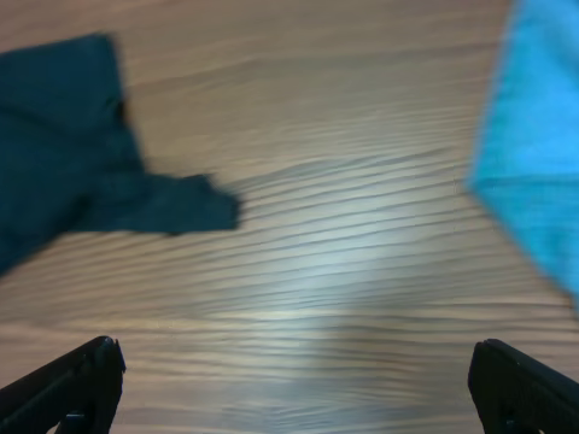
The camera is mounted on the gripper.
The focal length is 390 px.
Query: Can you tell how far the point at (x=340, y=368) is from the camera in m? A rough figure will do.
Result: Roughly 0.30 metres
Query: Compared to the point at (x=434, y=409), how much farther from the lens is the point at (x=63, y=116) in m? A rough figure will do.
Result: Roughly 0.09 metres
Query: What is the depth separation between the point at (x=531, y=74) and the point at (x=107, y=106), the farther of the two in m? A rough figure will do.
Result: Roughly 0.07 metres
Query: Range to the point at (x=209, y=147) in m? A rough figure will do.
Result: Roughly 0.35 metres
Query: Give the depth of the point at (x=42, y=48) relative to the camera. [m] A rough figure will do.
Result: Roughly 0.40 metres
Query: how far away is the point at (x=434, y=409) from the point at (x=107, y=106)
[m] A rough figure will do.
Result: Roughly 0.38 metres
